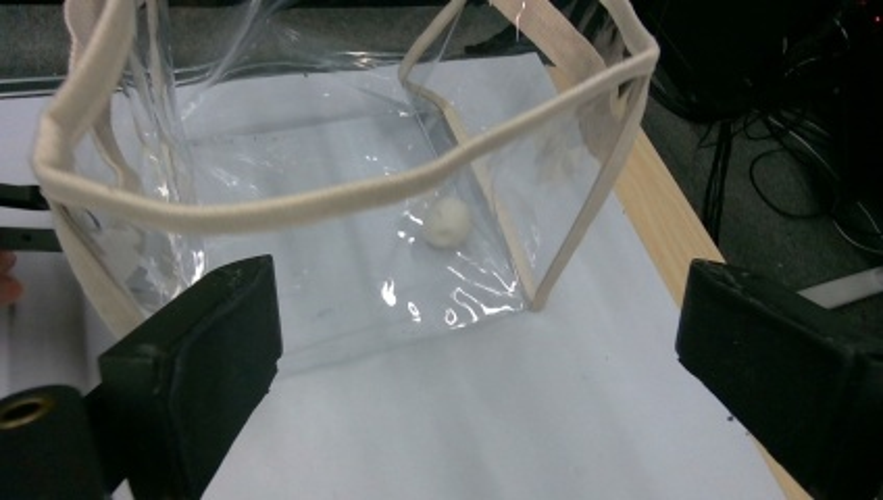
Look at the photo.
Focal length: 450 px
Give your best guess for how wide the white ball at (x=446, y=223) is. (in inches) 1.6 in.
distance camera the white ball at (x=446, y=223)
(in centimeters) 37.1 cm.
